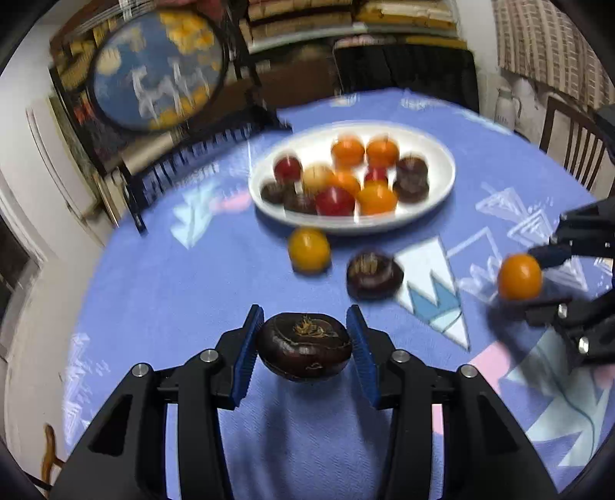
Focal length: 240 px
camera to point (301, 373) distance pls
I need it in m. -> 0.092 m
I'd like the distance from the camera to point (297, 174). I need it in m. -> 0.285 m
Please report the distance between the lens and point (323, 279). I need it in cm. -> 20.4 cm
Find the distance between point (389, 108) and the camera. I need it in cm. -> 46.4 cm
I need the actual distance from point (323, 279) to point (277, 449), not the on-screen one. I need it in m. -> 0.143 m
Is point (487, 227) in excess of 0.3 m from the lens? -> no
